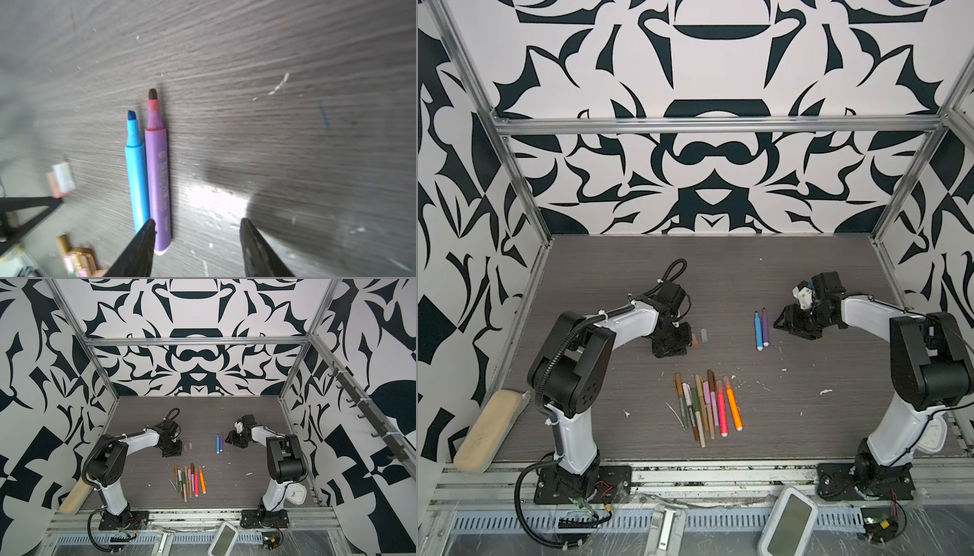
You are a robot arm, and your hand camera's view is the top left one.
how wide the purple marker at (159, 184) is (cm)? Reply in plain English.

The width across the purple marker at (159, 184) works out to 1.5 cm.

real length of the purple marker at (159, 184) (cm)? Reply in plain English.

In the real world, the longest dimension of the purple marker at (159, 184) is about 9.1 cm.

